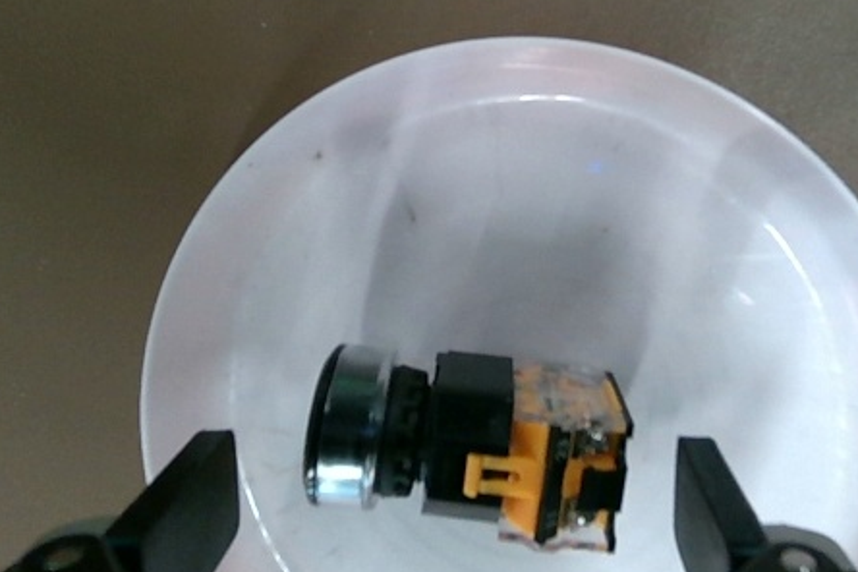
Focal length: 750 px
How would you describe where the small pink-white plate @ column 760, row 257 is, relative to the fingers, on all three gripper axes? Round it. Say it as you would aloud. right by seven centimetres; up by four centimetres; forward by two centimetres
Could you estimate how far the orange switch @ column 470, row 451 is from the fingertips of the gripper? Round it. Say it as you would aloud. one centimetre
